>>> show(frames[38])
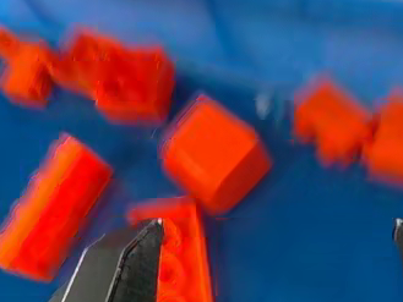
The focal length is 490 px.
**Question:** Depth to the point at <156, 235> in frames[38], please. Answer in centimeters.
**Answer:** 9.4 centimeters

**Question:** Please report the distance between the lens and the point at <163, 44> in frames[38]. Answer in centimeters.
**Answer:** 24.1 centimeters

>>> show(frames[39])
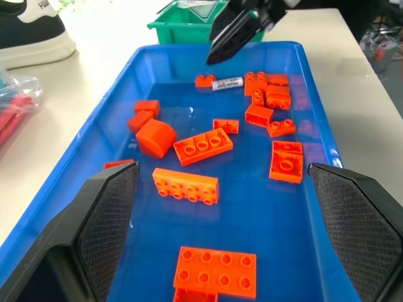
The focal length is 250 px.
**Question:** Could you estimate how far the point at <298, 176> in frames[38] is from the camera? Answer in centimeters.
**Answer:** 20.6 centimeters

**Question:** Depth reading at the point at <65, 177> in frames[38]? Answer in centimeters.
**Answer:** 21.8 centimeters

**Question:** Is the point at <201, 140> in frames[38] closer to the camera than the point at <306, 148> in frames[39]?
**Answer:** Yes

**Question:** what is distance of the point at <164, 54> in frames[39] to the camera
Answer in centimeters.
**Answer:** 34.9 centimeters

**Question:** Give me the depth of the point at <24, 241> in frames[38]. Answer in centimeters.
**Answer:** 20.9 centimeters

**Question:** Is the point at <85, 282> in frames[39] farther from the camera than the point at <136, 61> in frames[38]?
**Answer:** No

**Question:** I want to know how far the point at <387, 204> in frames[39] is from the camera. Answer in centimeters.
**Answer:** 6.6 centimeters

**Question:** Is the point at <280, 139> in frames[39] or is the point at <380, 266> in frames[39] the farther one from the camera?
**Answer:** The point at <280, 139> in frames[39]

